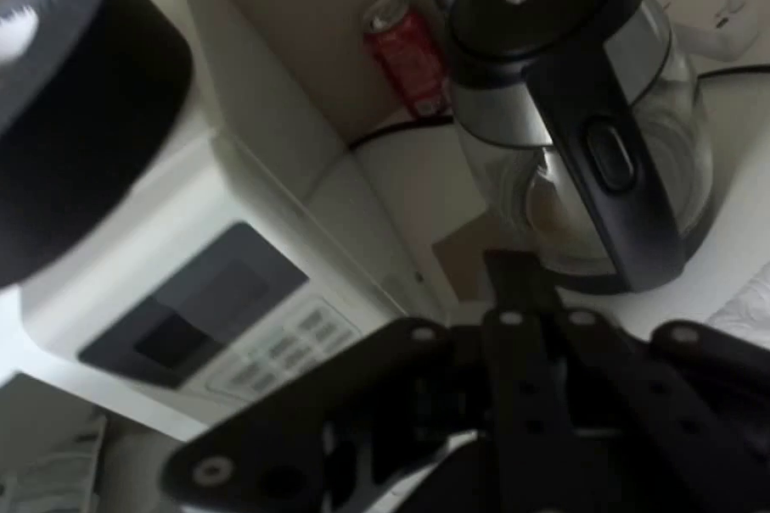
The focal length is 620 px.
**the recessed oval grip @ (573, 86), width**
37 millimetres

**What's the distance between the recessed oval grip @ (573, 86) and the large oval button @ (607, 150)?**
35 millimetres

